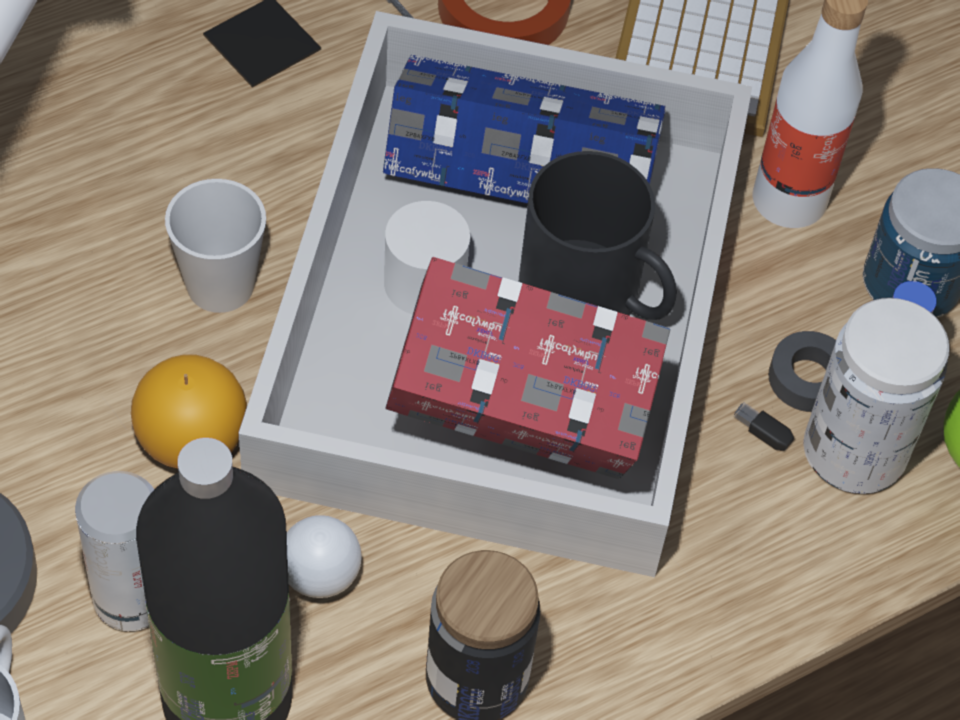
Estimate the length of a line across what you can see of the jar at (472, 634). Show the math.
Physical size ~ 6.8 cm
Edges: (429, 631), (535, 639)
Apparent size = sqrt((535 - 429)**2 + (639 - 631)**2) = 106 px
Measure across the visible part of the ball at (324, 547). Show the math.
Physical size ~ 5.5 cm
Edges: (324, 516), (324, 597)
Apparent size = 597 - 516 = 81 px
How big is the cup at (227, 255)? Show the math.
Physical size ~ 9.8 cm
Edges: (202, 181), (243, 303)
Apparent size = sqrt((243 - 202)**2 + (303 - 181)**2) = 129 px
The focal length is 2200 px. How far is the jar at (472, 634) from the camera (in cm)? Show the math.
Depth = focal length * physical size / apparent size = 2200 * 6.8 / 106 = 141.1 cm
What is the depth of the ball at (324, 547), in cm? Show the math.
Depth = focal length * physical size / apparent size = 2200 * 5.5 / 81 = 149.4 cm
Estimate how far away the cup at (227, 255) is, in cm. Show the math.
Depth = focal length * physical size / apparent size = 2200 * 9.8 / 129 = 167.1 cm
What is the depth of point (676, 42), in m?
1.810
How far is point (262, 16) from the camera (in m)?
1.814
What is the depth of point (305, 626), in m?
1.516
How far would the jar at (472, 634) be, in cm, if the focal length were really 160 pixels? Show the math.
Depth = focal length * physical size / apparent size = 160 * 6.8 / 106 = 10.3 cm
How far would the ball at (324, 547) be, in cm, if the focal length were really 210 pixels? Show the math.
Depth = focal length * physical size / apparent size = 210 * 5.5 / 81 = 14.3 cm
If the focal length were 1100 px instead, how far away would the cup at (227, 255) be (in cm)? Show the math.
Depth = focal length * physical size / apparent size = 1100 * 9.8 / 129 = 83.6 cm
